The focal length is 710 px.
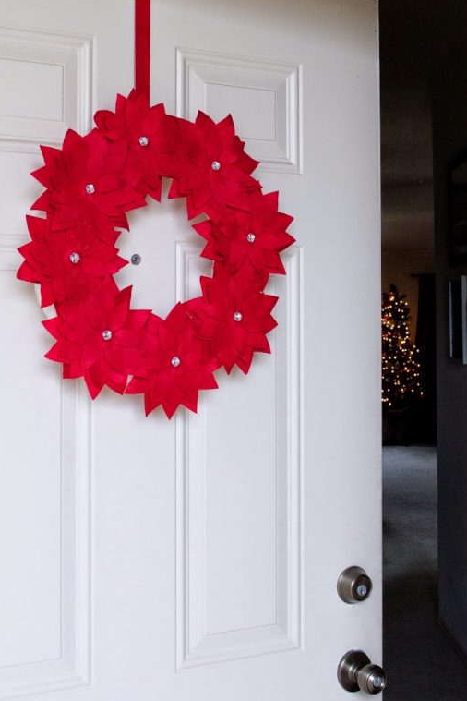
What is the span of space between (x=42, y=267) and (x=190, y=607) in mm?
531

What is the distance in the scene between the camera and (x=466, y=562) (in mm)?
3018

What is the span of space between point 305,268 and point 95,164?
1.18ft

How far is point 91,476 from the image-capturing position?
3.25 ft

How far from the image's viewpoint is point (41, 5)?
0.94 m

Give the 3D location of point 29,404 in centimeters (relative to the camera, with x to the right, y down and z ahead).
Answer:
(-28, 7, 96)

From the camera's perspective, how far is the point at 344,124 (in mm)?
1123

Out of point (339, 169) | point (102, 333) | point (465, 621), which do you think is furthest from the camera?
point (465, 621)

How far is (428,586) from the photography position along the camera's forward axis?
3.95m

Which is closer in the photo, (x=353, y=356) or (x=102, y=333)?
(x=102, y=333)

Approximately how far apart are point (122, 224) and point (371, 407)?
502 mm

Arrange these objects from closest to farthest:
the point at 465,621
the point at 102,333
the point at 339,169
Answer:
1. the point at 102,333
2. the point at 339,169
3. the point at 465,621

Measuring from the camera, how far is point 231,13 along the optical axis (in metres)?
1.04

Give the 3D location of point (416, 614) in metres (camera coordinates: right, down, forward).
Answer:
(0.90, 1.29, 3.55)

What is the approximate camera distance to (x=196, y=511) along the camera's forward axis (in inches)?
41.3

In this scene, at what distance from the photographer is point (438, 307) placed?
3.45 metres

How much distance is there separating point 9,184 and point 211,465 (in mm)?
487

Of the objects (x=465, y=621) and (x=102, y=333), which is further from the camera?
(x=465, y=621)

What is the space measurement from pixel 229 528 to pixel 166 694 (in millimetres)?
245

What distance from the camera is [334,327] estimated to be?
3.70 ft

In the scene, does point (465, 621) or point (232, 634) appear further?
point (465, 621)

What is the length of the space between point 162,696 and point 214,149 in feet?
2.57

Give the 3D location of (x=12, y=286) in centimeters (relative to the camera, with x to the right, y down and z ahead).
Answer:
(-30, -9, 94)
